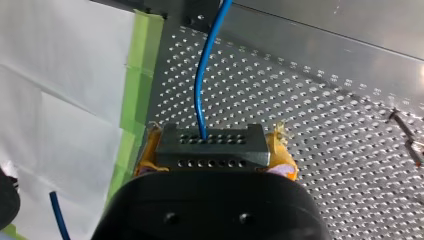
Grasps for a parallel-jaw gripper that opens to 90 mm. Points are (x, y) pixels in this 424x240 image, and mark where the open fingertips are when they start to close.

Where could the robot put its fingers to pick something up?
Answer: [[395, 135], [416, 124]]

